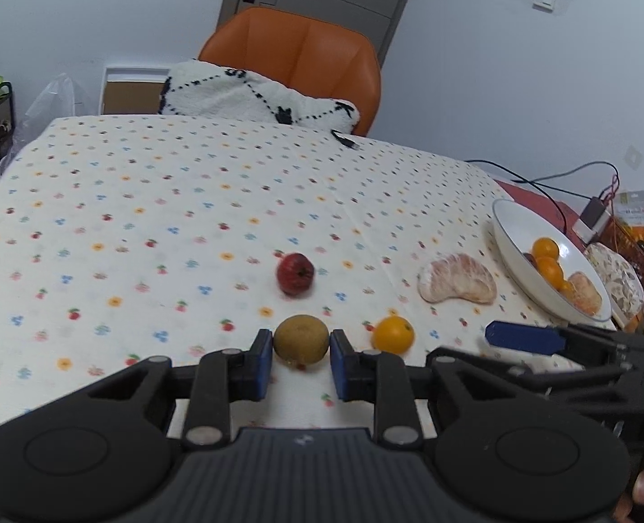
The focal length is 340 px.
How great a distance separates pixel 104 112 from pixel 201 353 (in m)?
1.53

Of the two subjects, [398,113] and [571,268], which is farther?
[398,113]

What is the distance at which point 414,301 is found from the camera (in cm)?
24.7

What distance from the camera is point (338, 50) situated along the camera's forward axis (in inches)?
30.05

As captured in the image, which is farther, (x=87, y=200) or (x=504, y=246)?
(x=504, y=246)

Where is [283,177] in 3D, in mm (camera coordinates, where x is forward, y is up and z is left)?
(323, 83, 37)

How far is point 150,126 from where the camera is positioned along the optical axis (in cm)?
32.8

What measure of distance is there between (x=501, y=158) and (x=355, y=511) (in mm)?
1258

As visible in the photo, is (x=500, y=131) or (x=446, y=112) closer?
(x=500, y=131)

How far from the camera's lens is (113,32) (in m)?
1.00

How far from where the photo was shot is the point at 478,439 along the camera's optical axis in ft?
0.18

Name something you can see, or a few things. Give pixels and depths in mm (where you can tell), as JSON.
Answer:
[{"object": "dark red fruit", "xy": [295, 273], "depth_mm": 203}, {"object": "orange citrus", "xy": [393, 334], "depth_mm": 190}, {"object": "desk", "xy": [170, 208], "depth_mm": 236}, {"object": "bowl", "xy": [515, 236]}, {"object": "brown-green kiwi", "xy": [301, 339], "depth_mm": 152}]

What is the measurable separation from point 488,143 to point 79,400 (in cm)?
131.9

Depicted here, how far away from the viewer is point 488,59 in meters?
1.01

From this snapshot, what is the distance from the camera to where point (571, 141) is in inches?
30.71

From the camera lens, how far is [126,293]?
6.71 inches

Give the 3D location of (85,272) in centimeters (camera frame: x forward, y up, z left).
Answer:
(16.8, -0.7, 14.4)

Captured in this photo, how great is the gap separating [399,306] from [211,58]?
0.77m
